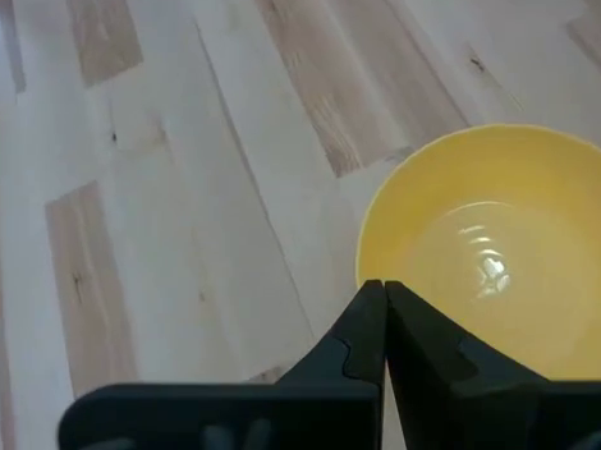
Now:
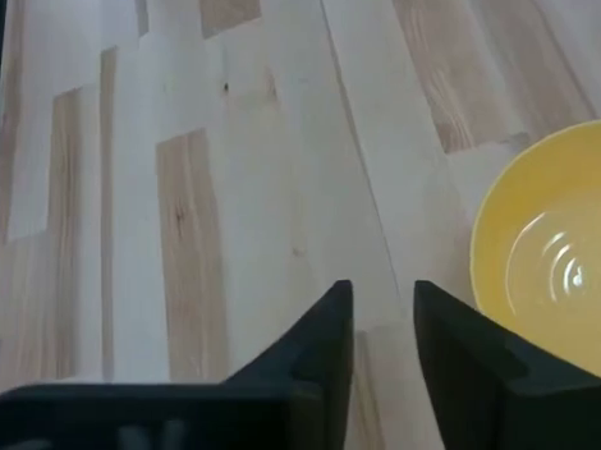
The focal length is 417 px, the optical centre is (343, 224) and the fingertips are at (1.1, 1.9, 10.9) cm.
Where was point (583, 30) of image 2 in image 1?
[447, 45]
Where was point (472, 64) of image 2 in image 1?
[353, 89]
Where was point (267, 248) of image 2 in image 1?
[172, 297]
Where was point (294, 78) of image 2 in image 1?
[183, 120]
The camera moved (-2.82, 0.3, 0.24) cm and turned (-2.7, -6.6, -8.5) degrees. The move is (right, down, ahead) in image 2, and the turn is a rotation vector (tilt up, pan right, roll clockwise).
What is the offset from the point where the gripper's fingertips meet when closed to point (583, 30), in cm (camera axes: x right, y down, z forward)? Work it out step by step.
Same point in image 1: (447, 45)
Lens distortion: small
Without the rotation = (447, 45) rotated by (2.7, 6.6, 8.5) degrees = (531, 36)
Parallax in x = 531 - 583 = -52 px
Pixels from centre = 531 - 343 = 188 px
Depth = (focal length * move right - pixels from centre * move ahead) / parallax = (417 * (-2.82) - 188 * 0.24) / (-52) = (-1175.94 - 45.12) / (-52) = -1221.06 / (-52) = 23.5 cm
Right of the camera ~ 13.7 cm
Down from the camera ~ -11.1 cm
Offset = (right, down, depth) - fingertips = (13.7, -11.1, 23.5) - (1.1, 1.9, 10.9) = (12.6, -13.0, 12.6) cm
Between the fingers? no
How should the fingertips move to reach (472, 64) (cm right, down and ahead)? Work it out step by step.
Same point in image 1: (353, 89)
Lens distortion: small
Without the rotation = (353, 89) rotated by (2.7, 6.6, 8.5) degrees = (424, 72)
Parallax in x = 424 - 472 = -48 px
Pixels from centre = 424 - 343 = 81 px
Depth = (focal length * move right - pixels from centre * move ahead) / parallax = (417 * (-2.82) - 81 * 0.24) / (-48) = (-1175.94 - 19.44) / (-48) = -1195.38 / (-48) = 24.9 cm
Right of the camera = (x - centre x) * depth / focal length = (472 - 343) * 24.9 / 417 = 7.7 cm
Down from the camera = (y - centre y) * depth / focal length = (64 - 224) * 24.9 / 417 = -9.6 cm
Offset = (right, down, depth) - fingertips = (7.7, -9.6, 24.9) - (1.1, 1.9, 10.9) = (6.6, -11.5, 14.0) cm
Between the fingers? no
